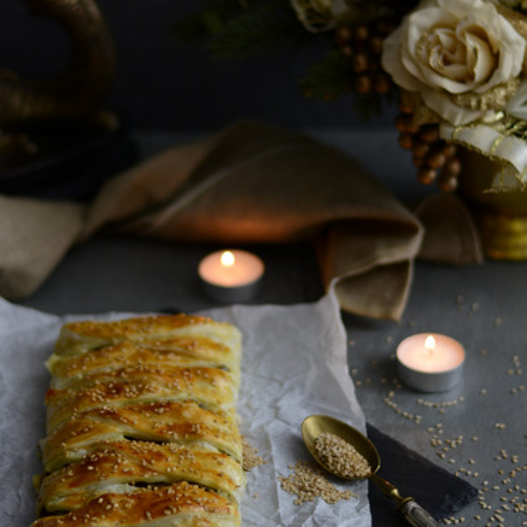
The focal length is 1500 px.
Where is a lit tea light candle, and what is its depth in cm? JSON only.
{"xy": [431, 362], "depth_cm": 90.0}
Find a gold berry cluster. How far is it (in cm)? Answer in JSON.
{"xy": [365, 56], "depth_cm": 94.2}
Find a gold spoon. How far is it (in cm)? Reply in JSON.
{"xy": [408, 506], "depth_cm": 78.5}
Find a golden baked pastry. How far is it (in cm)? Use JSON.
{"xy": [138, 492], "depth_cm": 77.6}
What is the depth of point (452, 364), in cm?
89.5
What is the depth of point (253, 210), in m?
1.03
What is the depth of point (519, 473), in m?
0.82
